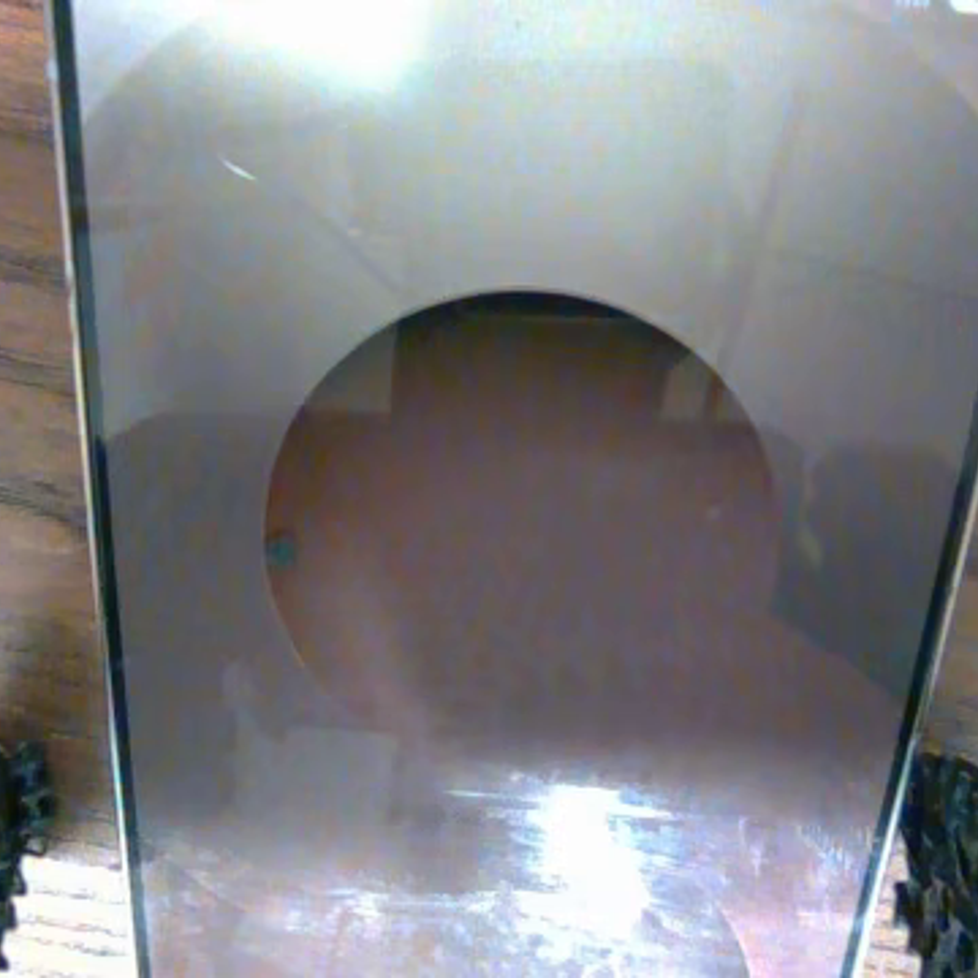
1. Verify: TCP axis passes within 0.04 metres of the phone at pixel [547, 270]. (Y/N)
N
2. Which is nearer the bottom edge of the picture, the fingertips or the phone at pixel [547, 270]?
the fingertips
